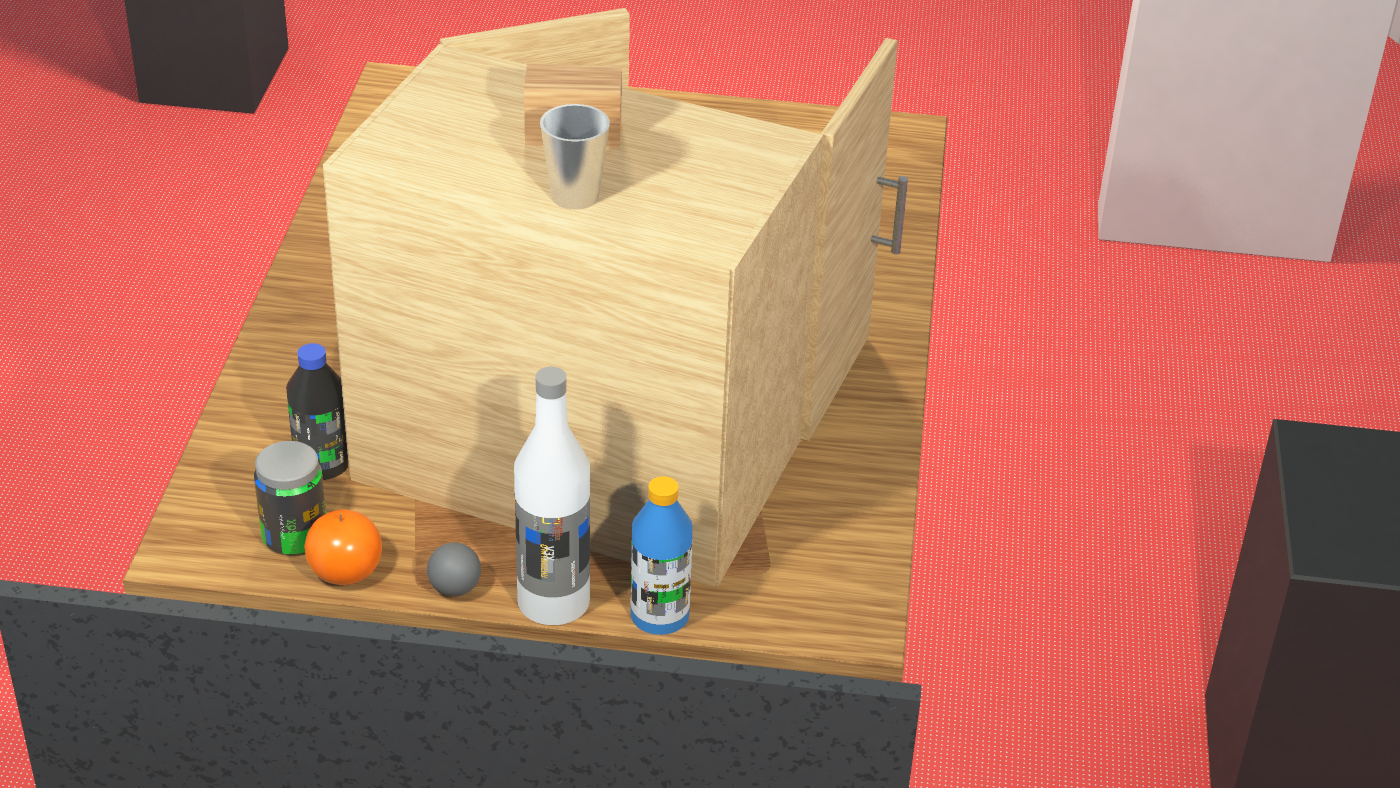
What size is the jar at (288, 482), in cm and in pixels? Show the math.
Real size ~ 12.2 cm
Edge pixels: (284, 441), (295, 553)
Apparent size = sqrt((295 - 284)**2 + (553 - 441)**2) = 113 px
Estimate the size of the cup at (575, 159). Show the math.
Real size ~ 10.3 cm
Edge pixels: (575, 104), (575, 209)
Apparent size = 209 - 104 = 105 px
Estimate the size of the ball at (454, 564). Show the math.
Real size ~ 5.6 cm
Edge pixels: (454, 542), (454, 596)
Apparent size = 596 - 542 = 54 px
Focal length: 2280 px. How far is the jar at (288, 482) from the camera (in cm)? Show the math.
Depth = focal length * real size / apparent size = 2280 * 12.2 / 113 = 246.2 cm
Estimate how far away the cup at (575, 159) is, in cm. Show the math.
Depth = focal length * real size / apparent size = 2280 * 10.3 / 105 = 223.7 cm
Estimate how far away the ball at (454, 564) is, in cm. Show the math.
Depth = focal length * real size / apparent size = 2280 * 5.6 / 54 = 236.4 cm
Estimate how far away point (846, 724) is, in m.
2.039
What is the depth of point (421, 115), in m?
2.357
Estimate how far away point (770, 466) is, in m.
2.508
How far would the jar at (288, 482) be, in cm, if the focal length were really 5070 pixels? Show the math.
Depth = focal length * real size / apparent size = 5070 * 12.2 / 113 = 547.4 cm
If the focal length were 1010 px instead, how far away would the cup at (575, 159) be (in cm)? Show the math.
Depth = focal length * real size / apparent size = 1010 * 10.3 / 105 = 99.1 cm
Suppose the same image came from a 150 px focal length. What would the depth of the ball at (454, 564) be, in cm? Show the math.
Depth = focal length * real size / apparent size = 150 * 5.6 / 54 = 15.6 cm
